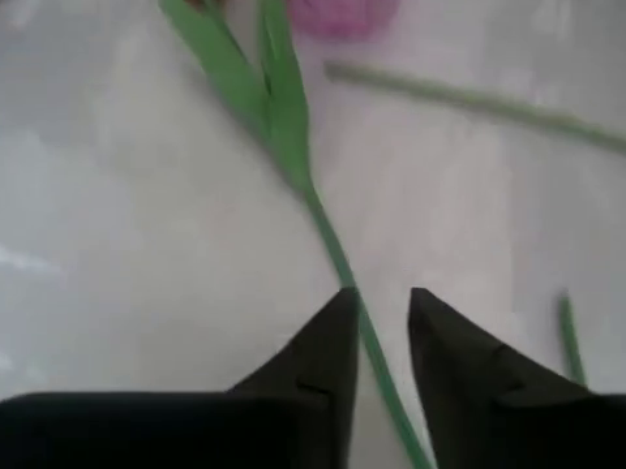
measured depth of point <110, 278> (cm):
15
green stem (x, y):
<338, 261>
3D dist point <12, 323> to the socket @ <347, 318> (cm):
no socket visible
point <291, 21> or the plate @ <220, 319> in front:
not found
